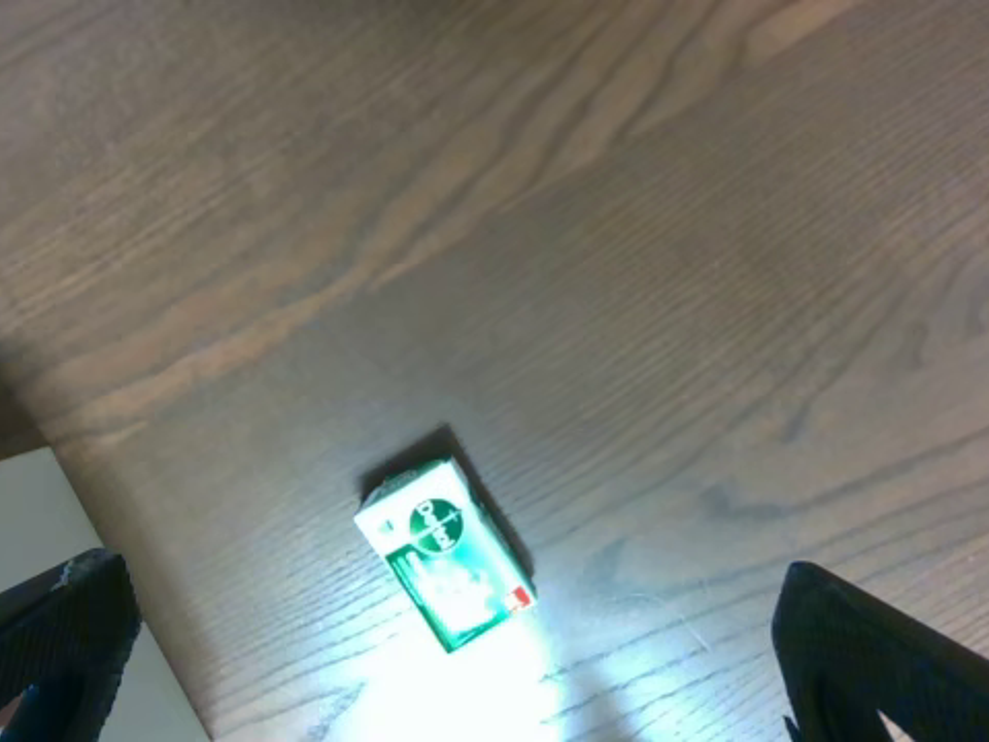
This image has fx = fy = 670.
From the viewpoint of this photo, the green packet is 327 mm away.
